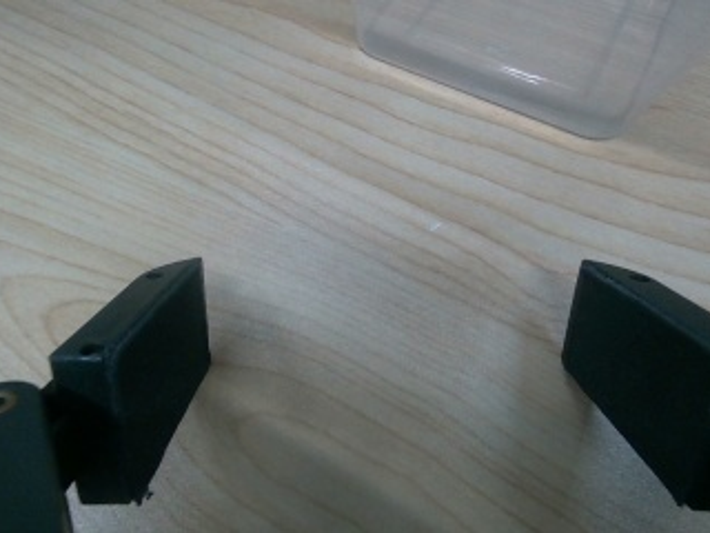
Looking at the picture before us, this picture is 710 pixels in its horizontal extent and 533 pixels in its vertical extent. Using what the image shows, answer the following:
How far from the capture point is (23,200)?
0.416 feet

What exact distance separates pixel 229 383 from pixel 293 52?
0.105m

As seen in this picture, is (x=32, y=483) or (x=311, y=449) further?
(x=311, y=449)

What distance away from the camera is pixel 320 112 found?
0.460 ft

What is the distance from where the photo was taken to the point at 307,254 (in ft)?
0.391

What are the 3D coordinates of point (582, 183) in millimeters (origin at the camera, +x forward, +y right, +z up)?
(128, 60, 22)

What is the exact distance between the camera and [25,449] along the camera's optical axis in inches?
1.94

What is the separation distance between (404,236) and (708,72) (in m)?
0.110

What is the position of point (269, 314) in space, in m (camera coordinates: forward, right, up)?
(0.113, -0.020, -0.011)

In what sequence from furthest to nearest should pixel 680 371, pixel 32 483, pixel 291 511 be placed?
1. pixel 291 511
2. pixel 680 371
3. pixel 32 483

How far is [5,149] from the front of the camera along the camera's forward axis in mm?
135

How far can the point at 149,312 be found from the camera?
0.070 metres

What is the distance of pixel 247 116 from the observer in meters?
0.140

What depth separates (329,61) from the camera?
5.90 inches

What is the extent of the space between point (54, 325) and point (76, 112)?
68 millimetres

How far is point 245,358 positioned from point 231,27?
113 millimetres

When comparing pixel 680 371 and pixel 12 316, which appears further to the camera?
pixel 12 316
